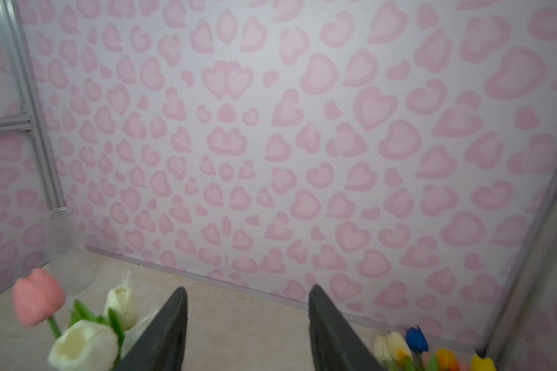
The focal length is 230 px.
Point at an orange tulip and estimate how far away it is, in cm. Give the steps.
Location: (40, 295)
Opposite edges: (24, 278), (49, 317)
Apparent size = √((49 − 24)² + (317 − 278)²) = 46 px
True size ≈ 4.3 cm
Depth = focal length × true size / apparent size = 230 × 4.3 / 46 = 21.5 cm
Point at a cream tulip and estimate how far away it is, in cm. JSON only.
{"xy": [85, 350], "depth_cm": 14.4}
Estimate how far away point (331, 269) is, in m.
0.547
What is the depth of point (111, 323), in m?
0.218
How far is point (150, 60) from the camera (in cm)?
54.2
